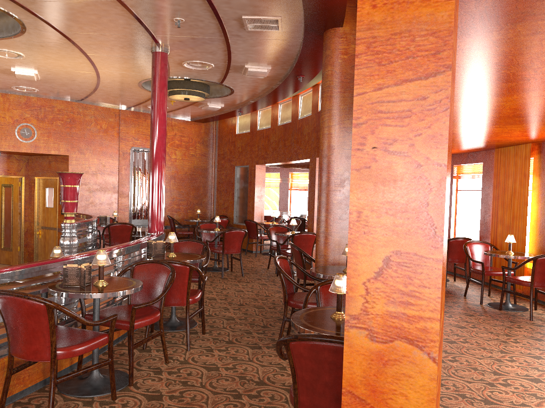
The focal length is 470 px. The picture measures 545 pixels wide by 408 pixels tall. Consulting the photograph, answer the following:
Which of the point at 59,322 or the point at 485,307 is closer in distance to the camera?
the point at 59,322

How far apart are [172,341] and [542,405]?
9.94 feet

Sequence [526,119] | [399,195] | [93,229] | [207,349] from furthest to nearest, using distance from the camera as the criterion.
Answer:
[93,229] > [526,119] > [207,349] > [399,195]

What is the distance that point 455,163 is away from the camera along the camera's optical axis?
347 inches

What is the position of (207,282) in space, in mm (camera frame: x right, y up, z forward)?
(-994, -1114, 7254)

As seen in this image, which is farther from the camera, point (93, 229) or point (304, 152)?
point (304, 152)

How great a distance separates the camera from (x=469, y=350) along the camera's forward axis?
443 cm

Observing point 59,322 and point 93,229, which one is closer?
point 59,322

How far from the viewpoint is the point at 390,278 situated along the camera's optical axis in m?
1.35

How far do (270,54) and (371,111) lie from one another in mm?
5058

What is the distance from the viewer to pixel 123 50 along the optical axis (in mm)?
6144

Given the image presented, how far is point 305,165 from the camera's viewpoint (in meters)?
11.8

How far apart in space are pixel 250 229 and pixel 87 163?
147 inches

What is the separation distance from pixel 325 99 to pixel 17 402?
3814mm

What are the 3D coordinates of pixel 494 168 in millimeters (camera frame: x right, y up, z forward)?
(3605, 682, 7676)

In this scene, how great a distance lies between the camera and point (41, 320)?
8.82 feet

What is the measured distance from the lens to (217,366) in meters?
3.80

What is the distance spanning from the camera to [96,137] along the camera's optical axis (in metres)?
10.1

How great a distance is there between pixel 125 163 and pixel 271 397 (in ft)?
27.4

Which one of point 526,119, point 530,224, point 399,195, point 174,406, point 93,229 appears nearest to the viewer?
point 399,195

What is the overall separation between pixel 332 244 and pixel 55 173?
728 centimetres

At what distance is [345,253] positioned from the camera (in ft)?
14.0

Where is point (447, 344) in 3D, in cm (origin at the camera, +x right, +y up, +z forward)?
(170, -130, 458)
